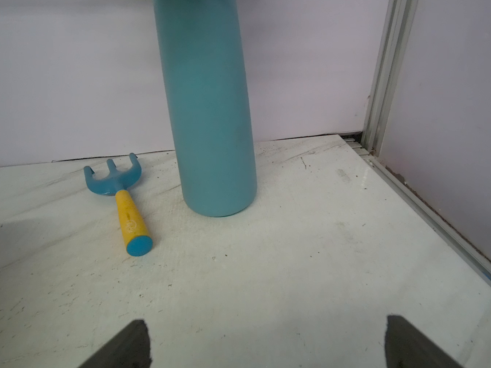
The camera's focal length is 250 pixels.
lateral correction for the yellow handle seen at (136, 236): left
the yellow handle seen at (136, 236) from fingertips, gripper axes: left by 13.4 cm, down by 6.4 cm, forward by 14.3 cm
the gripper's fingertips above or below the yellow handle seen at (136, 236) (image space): below
